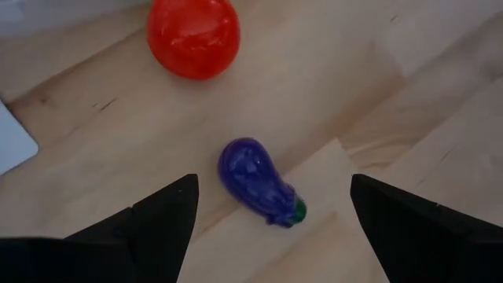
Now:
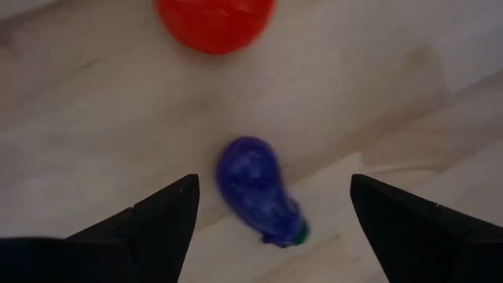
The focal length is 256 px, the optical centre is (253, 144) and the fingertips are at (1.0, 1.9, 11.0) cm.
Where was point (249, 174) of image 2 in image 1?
[246, 168]
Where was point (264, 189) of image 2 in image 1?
[262, 179]
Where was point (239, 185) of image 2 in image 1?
[241, 179]
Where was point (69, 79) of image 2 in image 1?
[94, 118]
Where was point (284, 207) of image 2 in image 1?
[282, 193]
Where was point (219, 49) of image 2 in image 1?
[204, 74]
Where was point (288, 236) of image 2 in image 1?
[288, 214]
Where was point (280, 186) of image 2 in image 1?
[275, 175]
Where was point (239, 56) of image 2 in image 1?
[222, 77]
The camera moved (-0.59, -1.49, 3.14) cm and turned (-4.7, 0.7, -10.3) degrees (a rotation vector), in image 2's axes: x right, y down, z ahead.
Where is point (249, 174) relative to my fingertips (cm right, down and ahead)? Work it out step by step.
Same point in image 1: (246, 168)
Lens distortion: small
Corrected for the turn = (246, 168) rotated by (4.7, -0.7, 10.3) degrees = (241, 145)
Parallax in y = 145 - 174 = -29 px
Pixels from centre = 145 - 144 = 1 px
Depth = (focal length * move down - pixels from centre * move ahead) / parallax = (256 * (-1.49) - 1 * 3.14) / (-29) = (-381.44 - 3.14) / (-29) = -384.58 / (-29) = 13.3 cm
Right of the camera = (x - centre x) * depth / focal length = (249 - 253) * 13.3 / 256 = -0.2 cm
Down from the camera = (y - centre y) * depth / focal length = (174 - 144) * 13.3 / 256 = 1.6 cm
From the fingertips = (right, down, depth) - fingertips = (-0.2, 1.6, 13.3) - (1.0, 1.9, 11.0) = (-1.2, -0.3, 2.3) cm
Between the fingers? no
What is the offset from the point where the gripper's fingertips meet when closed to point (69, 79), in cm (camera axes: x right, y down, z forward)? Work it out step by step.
Same point in image 1: (94, 118)
Lens distortion: small
Corrected for the turn = (94, 118) rotated by (4.7, -0.7, 10.3) degrees = (96, 67)
Parallax in x = 96 - 69 = 27 px
Pixels from centre = 96 - 253 = -157 px
Depth = (focal length * move right - pixels from centre * move ahead) / parallax = (256 * (-0.59) - (-157) * 3.14) / 27 = (-151.04 - (-492.98)) / 27 = 341.94 / 27 = 12.7 cm
Right of the camera ~ -9.3 cm
Down from the camera ~ -3.3 cm
From the fingertips = (right, down, depth) - fingertips = (-9.3, -3.3, 12.7) - (1.0, 1.9, 11.0) = (-10.3, -5.2, 1.7) cm
Between the fingers? no
